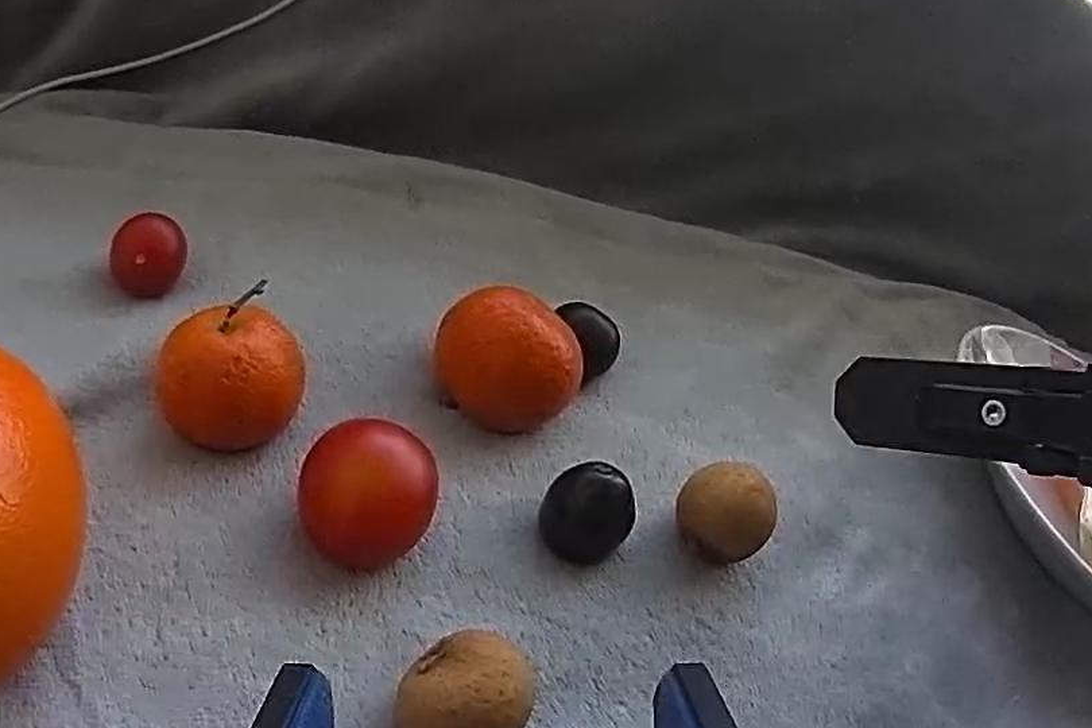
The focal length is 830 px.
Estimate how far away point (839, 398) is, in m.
0.17
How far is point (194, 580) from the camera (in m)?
0.17
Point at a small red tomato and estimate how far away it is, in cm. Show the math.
Position in the image: (364, 477)
Endpoints: (368, 418), (368, 570)
Size in pixels = 570 - 418 = 152 px
Physical size ≈ 3.4 cm
Depth = focal length × physical size / size in pixels = 830 × 3.4 / 152 = 18.6 cm
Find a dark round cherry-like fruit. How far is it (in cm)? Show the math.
Position in the image: (589, 507)
Endpoints: (565, 558), (611, 465)
Size in pixels = √((611 - 565)² + (558 - 465)²) = 104 px
Physical size ≈ 2.5 cm
Depth = focal length × physical size / size in pixels = 830 × 2.5 / 104 = 20.0 cm
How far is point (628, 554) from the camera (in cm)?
21.0
